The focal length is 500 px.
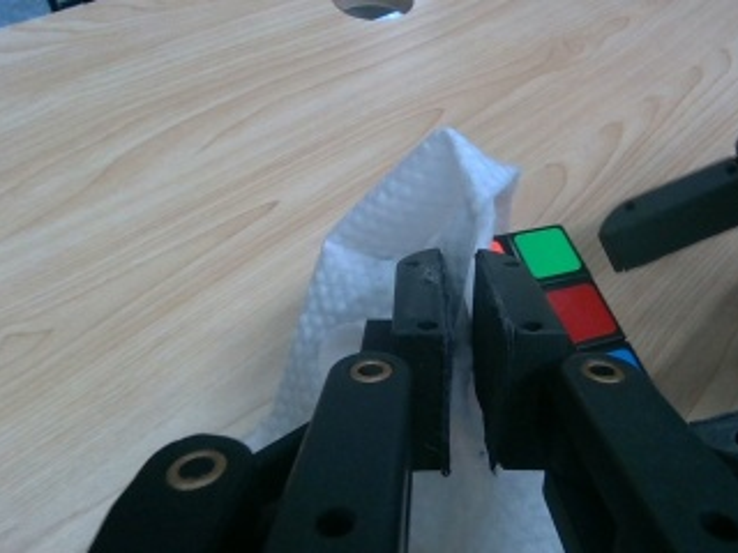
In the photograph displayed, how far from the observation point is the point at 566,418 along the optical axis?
0.064 meters

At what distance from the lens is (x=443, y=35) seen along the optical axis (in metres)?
0.286

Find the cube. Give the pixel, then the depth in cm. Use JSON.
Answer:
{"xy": [568, 291], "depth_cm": 10.4}

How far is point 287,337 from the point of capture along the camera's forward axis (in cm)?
17.7

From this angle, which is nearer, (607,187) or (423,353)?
(423,353)

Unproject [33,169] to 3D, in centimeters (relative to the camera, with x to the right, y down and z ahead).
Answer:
(-14.0, -4.5, 22.1)

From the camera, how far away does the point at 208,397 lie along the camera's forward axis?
0.165m

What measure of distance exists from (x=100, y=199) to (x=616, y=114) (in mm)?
247

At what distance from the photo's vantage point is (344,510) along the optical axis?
4.8 centimetres

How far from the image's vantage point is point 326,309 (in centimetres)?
13.6

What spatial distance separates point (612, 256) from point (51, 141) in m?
0.235

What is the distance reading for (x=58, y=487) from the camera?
0.494ft

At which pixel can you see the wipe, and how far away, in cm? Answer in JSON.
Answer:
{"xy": [407, 238], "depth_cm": 12.6}

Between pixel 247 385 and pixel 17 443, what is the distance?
0.222 ft

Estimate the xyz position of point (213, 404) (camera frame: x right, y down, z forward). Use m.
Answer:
(-0.049, 0.041, 0.164)

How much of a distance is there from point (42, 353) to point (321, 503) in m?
0.162

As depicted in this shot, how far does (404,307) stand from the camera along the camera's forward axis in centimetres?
8.3

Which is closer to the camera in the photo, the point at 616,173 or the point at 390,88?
the point at 616,173

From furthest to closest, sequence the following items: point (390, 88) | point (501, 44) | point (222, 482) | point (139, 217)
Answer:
point (501, 44), point (390, 88), point (139, 217), point (222, 482)
